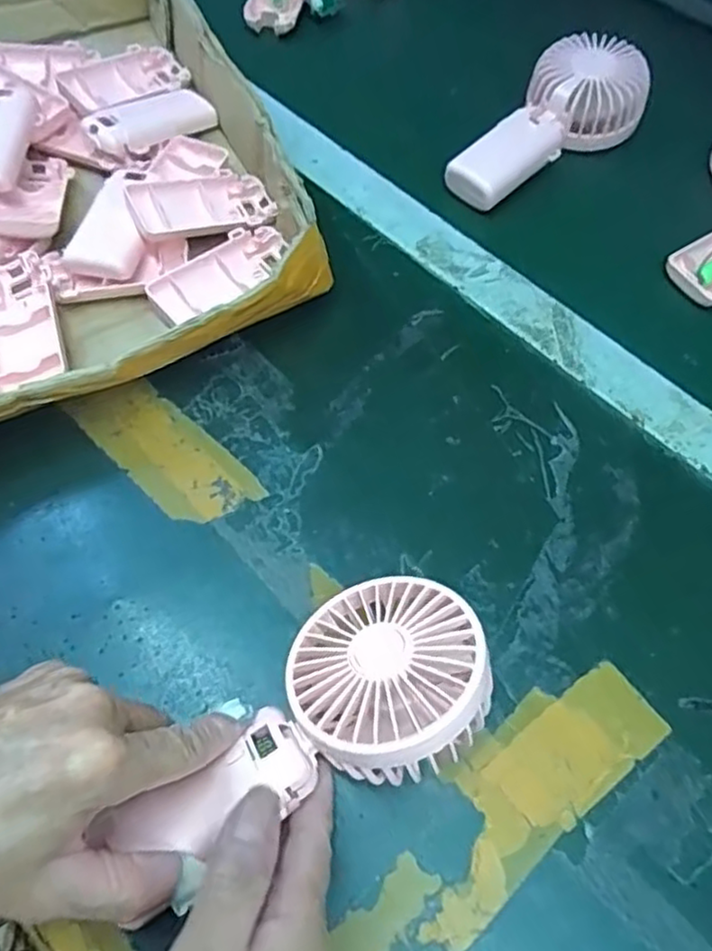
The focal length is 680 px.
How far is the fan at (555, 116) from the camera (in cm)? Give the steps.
Endpoints: (626, 41), (481, 211)
Real size ≈ 16.3 cm
Size in pixels = √((626 − 481)² + (211 − 41)²) = 223 px
Depth = focal length × real size ÷ size in pixels = 680 × 16.3 ÷ 223 = 49.7 cm
